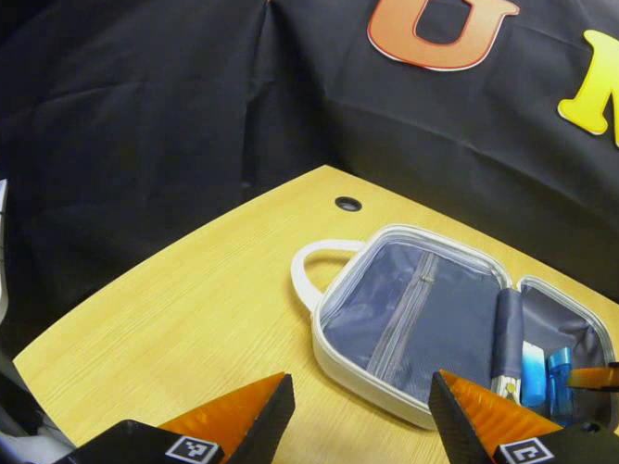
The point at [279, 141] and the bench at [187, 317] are 53.7 cm apart.
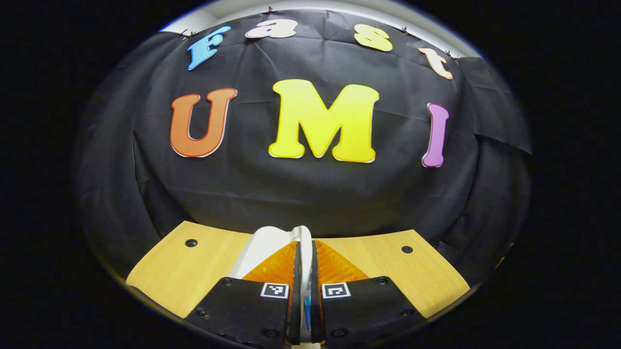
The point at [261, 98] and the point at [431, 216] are 92.4 cm apart.
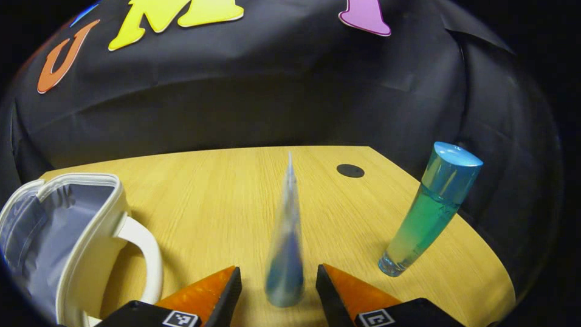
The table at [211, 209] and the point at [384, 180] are 28.4 cm apart.
